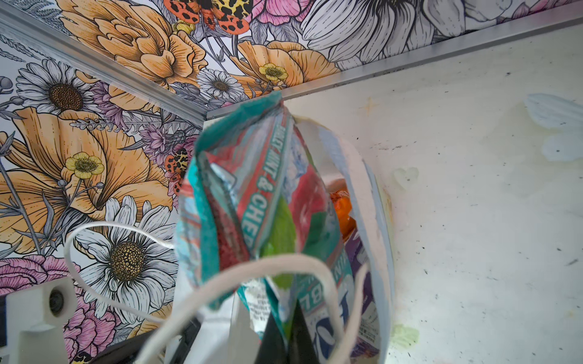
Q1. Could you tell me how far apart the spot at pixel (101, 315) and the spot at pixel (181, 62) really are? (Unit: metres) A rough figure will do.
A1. 0.62

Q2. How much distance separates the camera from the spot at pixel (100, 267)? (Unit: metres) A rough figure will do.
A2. 0.52

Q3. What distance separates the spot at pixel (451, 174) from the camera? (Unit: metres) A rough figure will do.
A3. 0.29

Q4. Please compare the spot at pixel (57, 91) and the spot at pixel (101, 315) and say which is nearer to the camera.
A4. spot at pixel (57, 91)

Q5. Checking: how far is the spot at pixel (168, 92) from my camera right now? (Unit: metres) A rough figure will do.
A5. 0.60

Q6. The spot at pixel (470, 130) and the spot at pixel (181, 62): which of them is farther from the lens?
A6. spot at pixel (181, 62)

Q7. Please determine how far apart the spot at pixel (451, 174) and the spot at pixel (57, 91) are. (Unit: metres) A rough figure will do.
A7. 0.77

